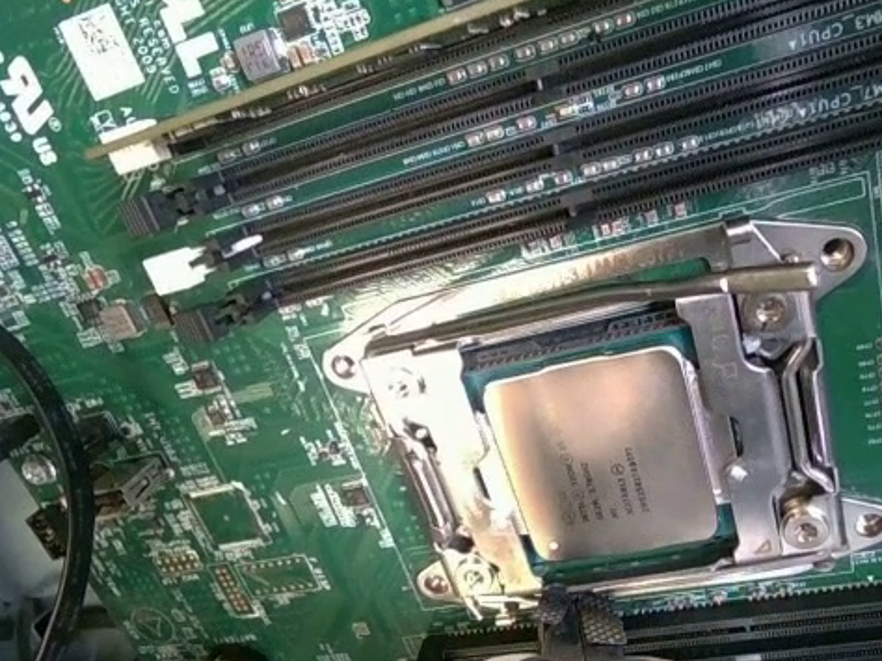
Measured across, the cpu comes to 1.5 in.
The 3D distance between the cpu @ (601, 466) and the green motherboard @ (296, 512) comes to 2.9 in.
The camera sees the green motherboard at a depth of 6.7 in.
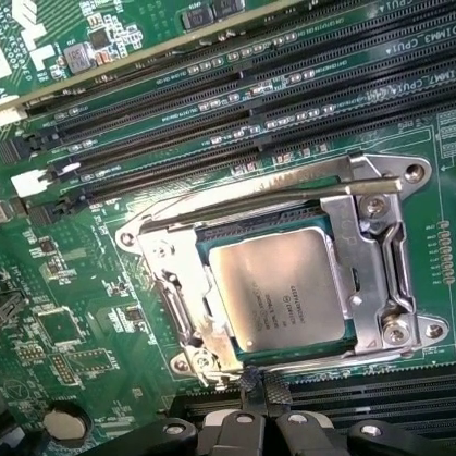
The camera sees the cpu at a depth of 5.5 in.
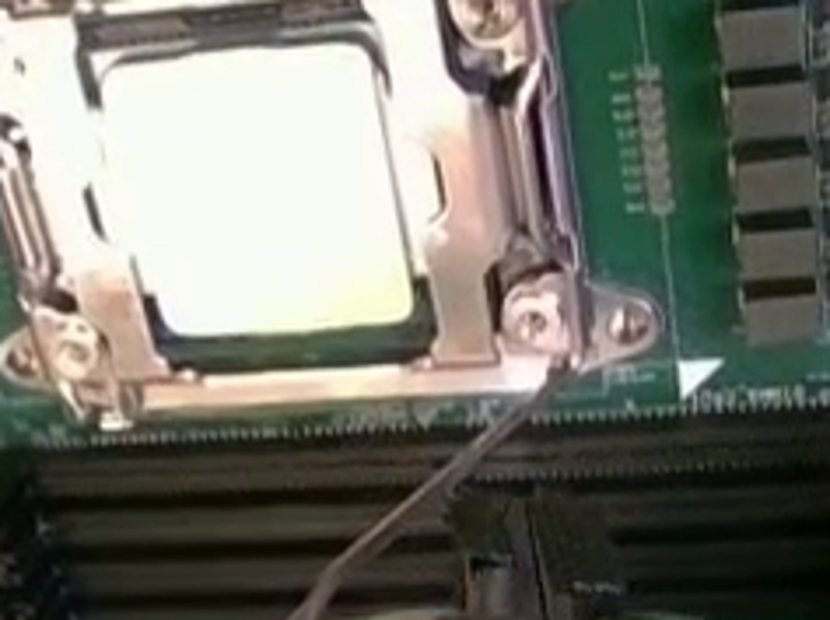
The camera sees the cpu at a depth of 7.5 in.
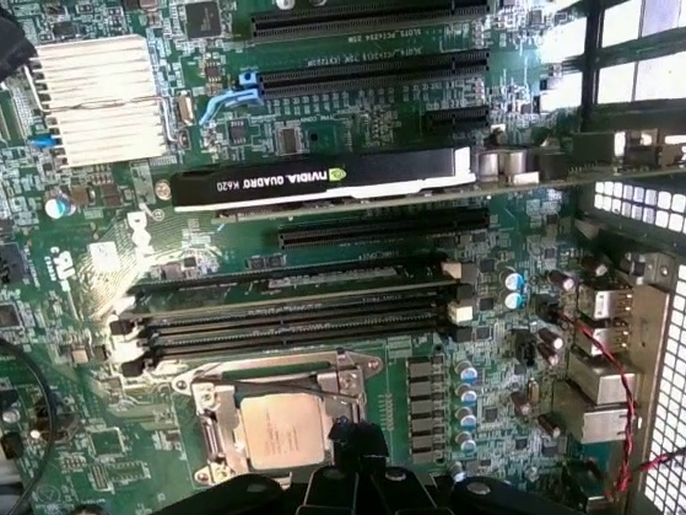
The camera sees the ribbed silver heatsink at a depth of 7.2 in.
